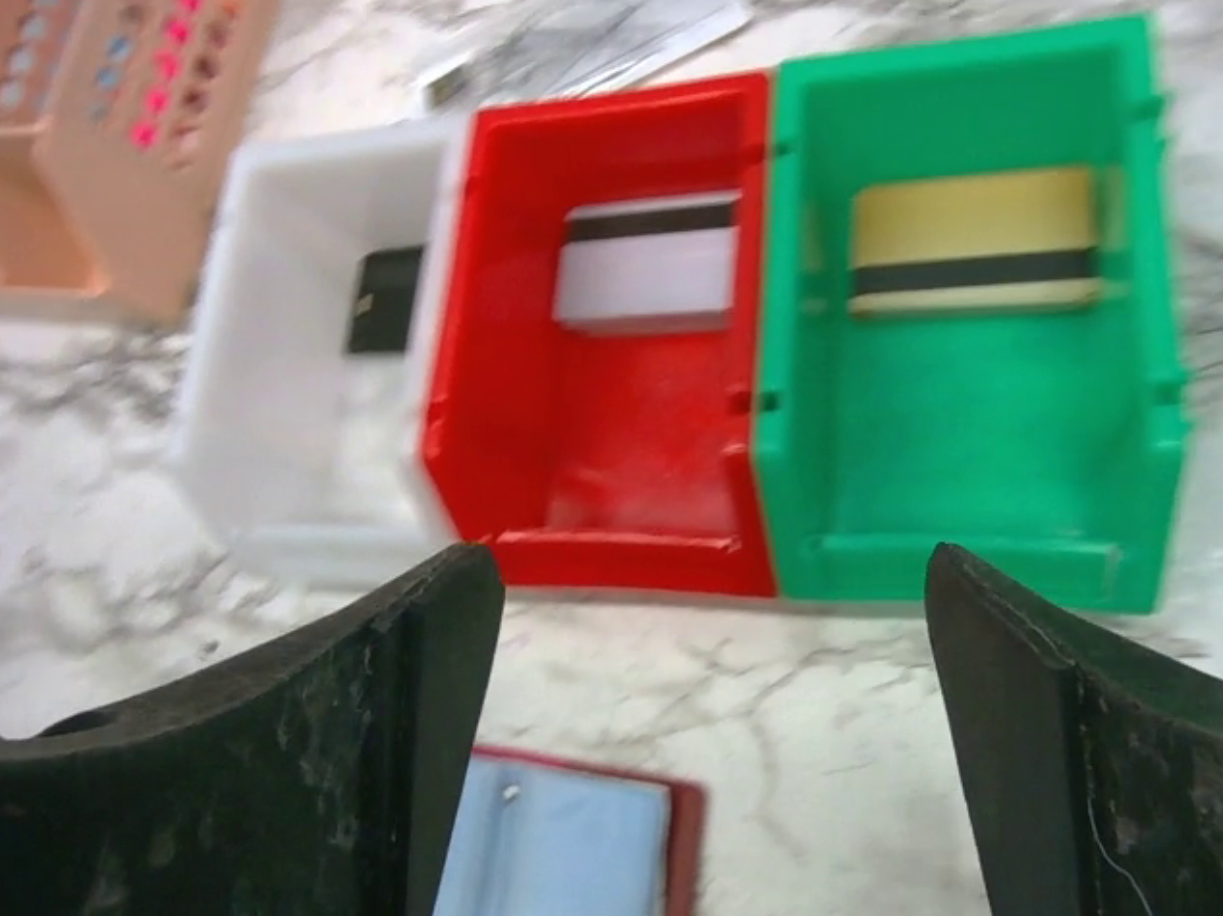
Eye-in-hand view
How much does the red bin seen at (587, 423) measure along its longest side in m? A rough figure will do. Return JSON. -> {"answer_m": 0.18}
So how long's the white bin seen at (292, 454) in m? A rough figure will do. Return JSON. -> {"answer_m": 0.19}
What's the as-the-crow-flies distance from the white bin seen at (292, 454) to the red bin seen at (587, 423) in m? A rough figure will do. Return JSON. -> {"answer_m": 0.14}
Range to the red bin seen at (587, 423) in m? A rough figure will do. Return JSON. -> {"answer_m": 0.36}
